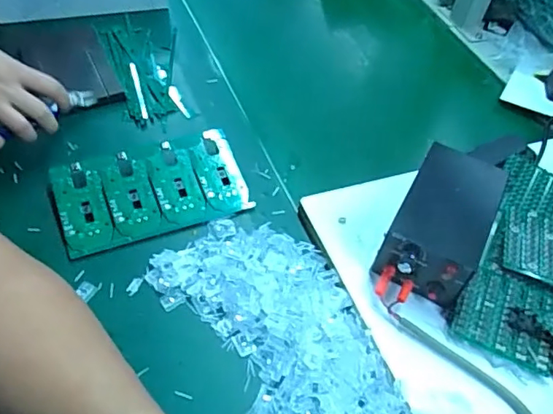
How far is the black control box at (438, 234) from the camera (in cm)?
49.8
